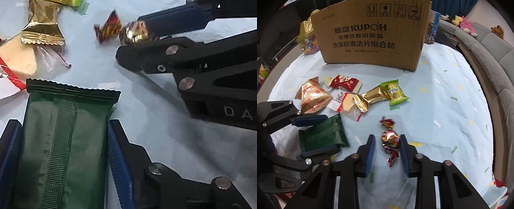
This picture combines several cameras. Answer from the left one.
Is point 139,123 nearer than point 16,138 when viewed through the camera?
No

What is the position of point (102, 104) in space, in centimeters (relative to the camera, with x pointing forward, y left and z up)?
(12.6, 1.4, 0.0)

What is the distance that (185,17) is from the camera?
0.459 feet

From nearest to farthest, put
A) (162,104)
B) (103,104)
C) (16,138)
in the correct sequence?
(16,138) → (103,104) → (162,104)

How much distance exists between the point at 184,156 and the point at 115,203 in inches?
1.96

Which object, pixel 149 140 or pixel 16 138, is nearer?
pixel 16 138

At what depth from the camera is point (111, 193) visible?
11.7cm

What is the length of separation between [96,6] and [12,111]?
107mm

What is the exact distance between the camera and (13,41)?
129mm

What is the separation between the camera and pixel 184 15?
0.139 m

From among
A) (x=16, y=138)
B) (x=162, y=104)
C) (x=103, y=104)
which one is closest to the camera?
(x=16, y=138)

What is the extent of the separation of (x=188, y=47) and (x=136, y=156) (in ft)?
0.189

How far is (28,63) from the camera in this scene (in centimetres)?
12.8

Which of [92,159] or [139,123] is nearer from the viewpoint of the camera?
[92,159]

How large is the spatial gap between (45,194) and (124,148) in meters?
0.044

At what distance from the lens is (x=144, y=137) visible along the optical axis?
13.6 centimetres

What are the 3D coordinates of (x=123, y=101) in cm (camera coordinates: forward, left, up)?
(14.2, 0.3, 0.2)

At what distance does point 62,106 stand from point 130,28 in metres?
0.071

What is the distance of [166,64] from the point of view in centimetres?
11.6

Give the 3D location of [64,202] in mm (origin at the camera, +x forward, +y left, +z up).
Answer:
(102, 28, -48)

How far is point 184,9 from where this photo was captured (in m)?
0.136

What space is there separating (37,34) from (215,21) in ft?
0.540

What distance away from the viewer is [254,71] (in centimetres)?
7.7
